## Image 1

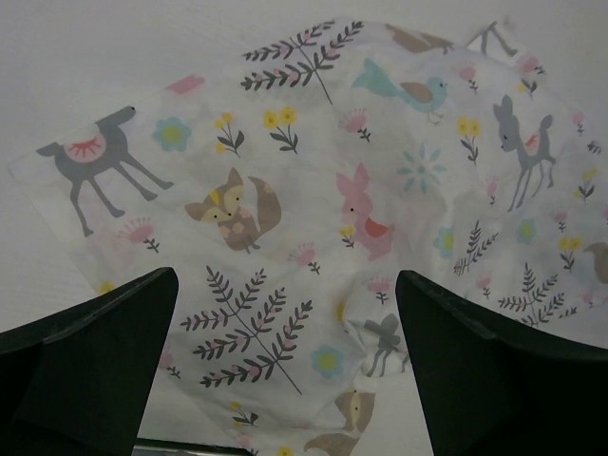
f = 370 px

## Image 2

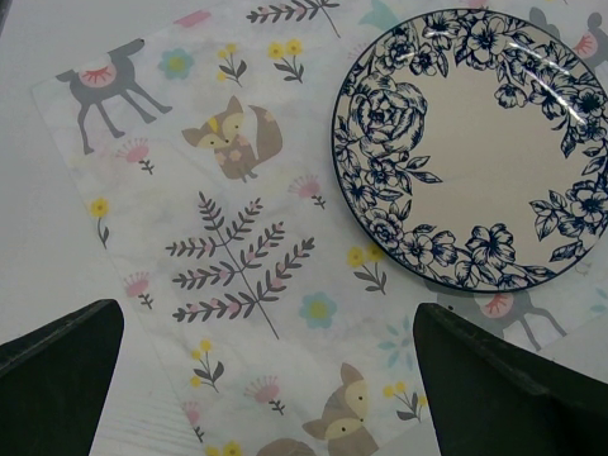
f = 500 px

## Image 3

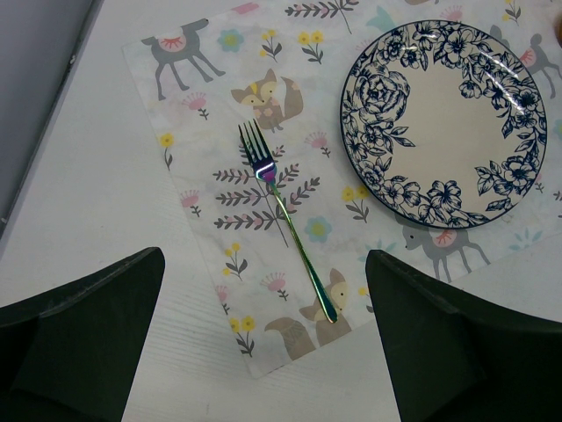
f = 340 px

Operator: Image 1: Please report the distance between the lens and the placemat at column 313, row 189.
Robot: roughly 30.3 cm
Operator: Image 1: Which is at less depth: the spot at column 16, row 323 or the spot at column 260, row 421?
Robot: the spot at column 16, row 323
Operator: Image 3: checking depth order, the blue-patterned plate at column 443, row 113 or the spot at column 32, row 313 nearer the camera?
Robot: the spot at column 32, row 313
